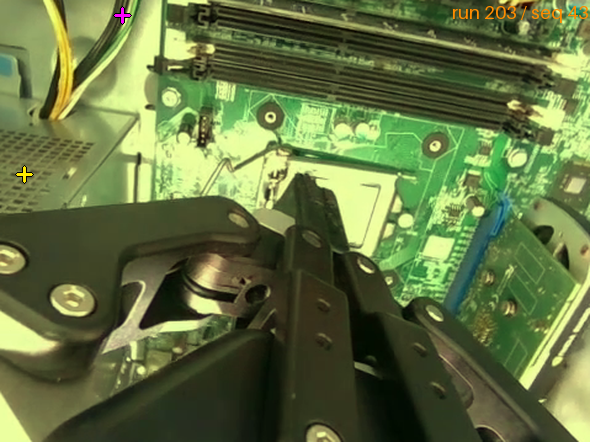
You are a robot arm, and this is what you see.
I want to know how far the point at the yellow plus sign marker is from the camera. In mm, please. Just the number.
155

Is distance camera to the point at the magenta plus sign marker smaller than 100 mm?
No

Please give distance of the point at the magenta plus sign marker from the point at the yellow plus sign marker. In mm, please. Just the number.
76

